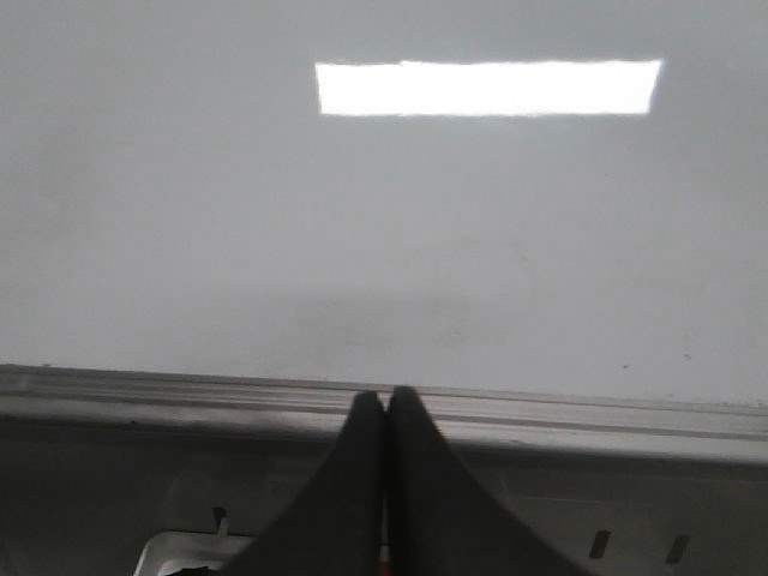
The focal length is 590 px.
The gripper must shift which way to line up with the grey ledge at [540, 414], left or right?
right
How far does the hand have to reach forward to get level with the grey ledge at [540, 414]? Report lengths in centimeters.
7.4
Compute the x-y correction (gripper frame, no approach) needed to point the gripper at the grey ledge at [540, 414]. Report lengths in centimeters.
right: 5.3 / down: 4.5
